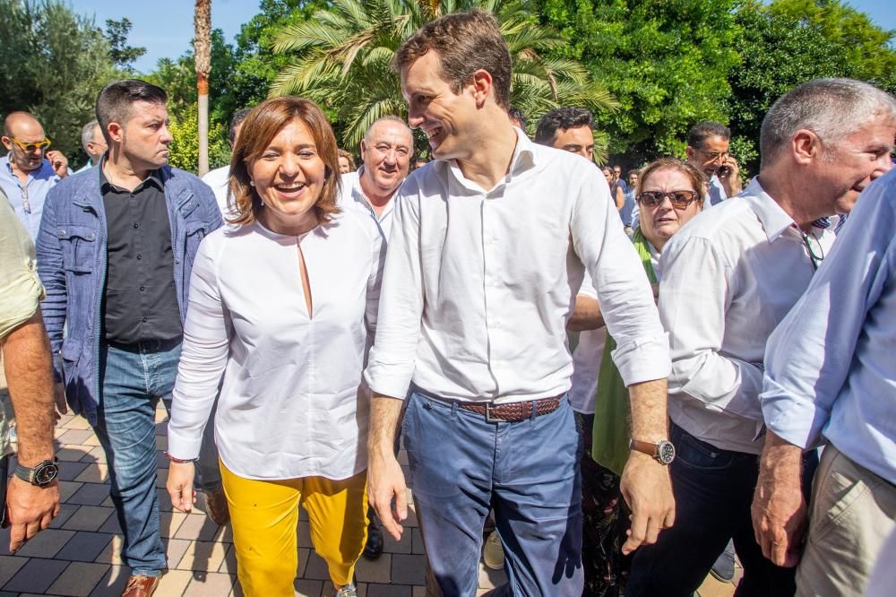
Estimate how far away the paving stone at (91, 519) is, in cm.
321.7
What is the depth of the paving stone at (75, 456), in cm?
393.6
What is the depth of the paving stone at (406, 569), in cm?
288.3
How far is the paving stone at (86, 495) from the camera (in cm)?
345.7
